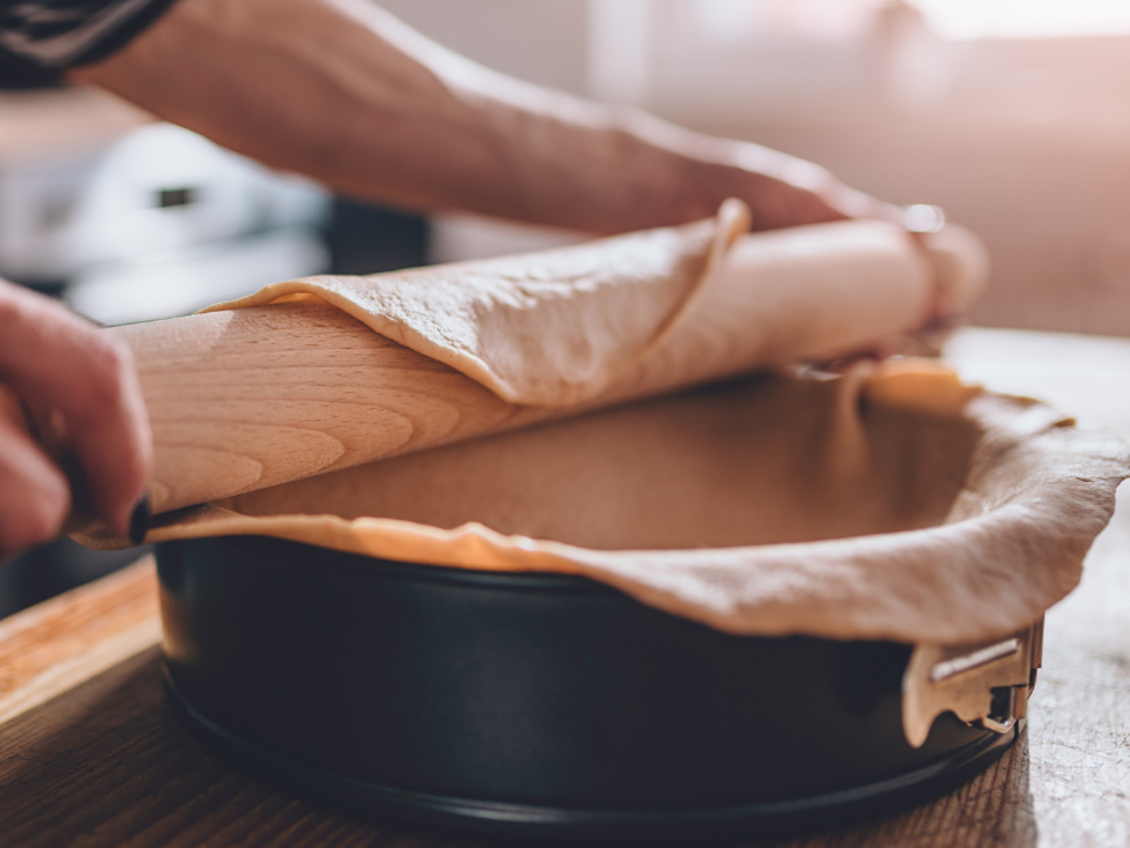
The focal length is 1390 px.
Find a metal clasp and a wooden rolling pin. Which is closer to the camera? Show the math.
Metal clasp: pixel (972, 683), depth: about 36.0 cm
Wooden rolling pin: pixel (417, 404), depth: about 42.0 cm
Comparison: 36.0 < 42.0
Closer to the camera: metal clasp
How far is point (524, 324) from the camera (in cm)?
44.6
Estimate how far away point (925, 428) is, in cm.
51.2
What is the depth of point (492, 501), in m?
0.51
